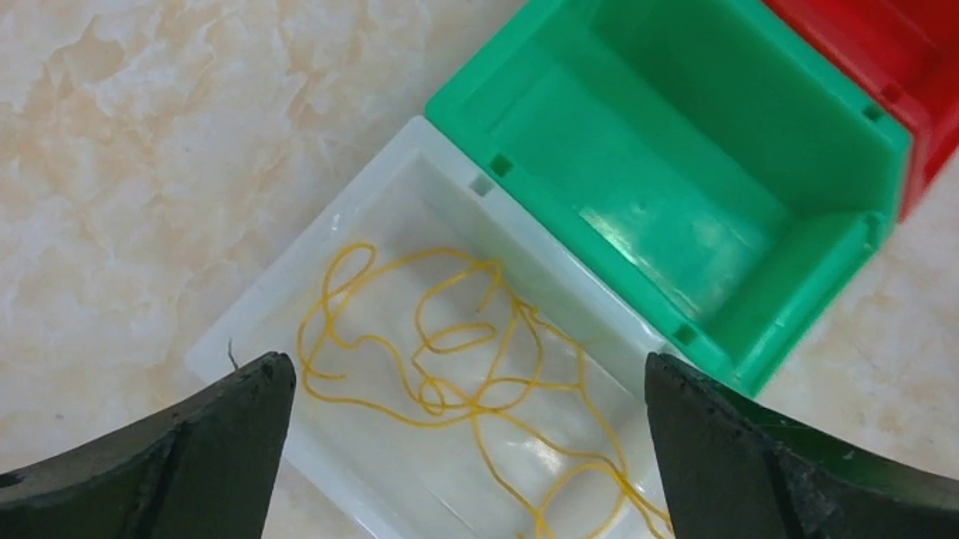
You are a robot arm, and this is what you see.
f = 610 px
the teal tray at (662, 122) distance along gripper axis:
7.0 inches
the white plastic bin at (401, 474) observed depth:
11.1 inches
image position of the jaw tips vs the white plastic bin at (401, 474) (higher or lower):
higher
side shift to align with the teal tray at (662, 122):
right 3.8 inches
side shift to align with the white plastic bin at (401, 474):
left 1.2 inches
